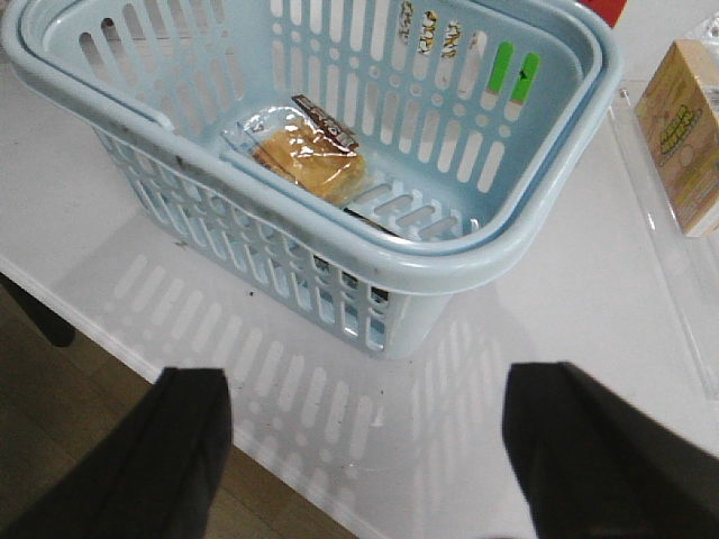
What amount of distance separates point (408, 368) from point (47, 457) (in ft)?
3.354

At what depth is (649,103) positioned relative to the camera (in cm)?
53.0

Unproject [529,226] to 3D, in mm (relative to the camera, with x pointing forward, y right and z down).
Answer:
(246, 77, -13)

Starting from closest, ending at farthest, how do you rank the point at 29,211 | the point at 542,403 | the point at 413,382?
the point at 542,403, the point at 413,382, the point at 29,211

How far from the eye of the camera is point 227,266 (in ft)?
1.408

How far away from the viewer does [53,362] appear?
4.038 feet

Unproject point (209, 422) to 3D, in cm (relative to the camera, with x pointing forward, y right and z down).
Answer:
(9.3, -2.4, 2.8)

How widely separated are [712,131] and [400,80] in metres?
0.249

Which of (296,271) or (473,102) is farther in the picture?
(473,102)

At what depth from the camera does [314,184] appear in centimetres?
42.6

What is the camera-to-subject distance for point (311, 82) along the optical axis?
19.12 inches

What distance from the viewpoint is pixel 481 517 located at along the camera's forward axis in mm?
353

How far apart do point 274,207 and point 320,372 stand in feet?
0.604

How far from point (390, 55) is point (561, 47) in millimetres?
128

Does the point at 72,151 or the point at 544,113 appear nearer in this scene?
the point at 544,113

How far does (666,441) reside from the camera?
0.080 metres

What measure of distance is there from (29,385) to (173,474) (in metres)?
1.332

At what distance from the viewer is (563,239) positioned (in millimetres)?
474

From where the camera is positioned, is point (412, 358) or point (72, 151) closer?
point (412, 358)

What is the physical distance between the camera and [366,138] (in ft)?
1.620

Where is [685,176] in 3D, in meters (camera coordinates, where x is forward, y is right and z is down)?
(0.470, 0.278, -0.067)

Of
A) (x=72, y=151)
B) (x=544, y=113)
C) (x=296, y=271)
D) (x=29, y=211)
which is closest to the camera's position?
(x=296, y=271)

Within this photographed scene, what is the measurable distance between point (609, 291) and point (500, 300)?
0.090 meters
